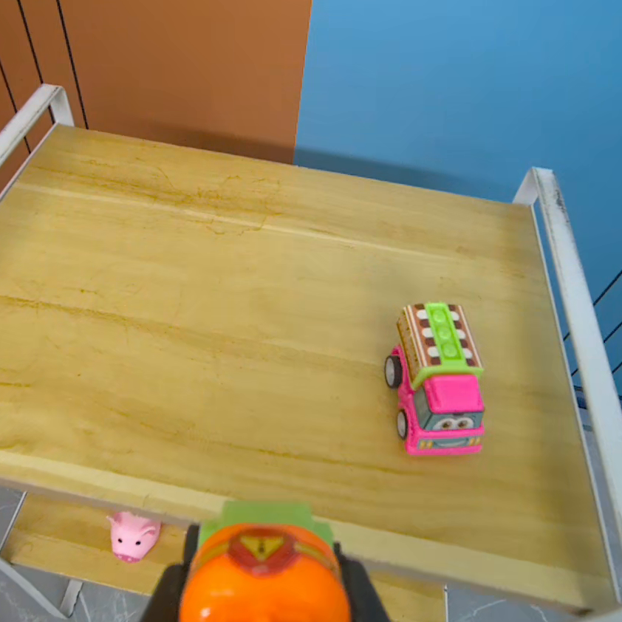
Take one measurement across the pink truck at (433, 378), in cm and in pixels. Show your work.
True size ≈ 3.7 cm
Edges: (386, 380), (479, 378)
Size in the image = √((479 − 386)² + (380 − 378)²) = 93 px
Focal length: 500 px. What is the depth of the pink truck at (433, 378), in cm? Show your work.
Distance from the camera = focal length × true size ÷ size in the image = 500 × 3.7 ÷ 93 = 19.9 cm
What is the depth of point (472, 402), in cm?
18.0
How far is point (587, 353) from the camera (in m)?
0.200
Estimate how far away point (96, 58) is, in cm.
42.7
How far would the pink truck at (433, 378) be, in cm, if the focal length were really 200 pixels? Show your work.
Distance from the camera = focal length × true size ÷ size in the image = 200 × 3.7 ÷ 93 = 8.0 cm
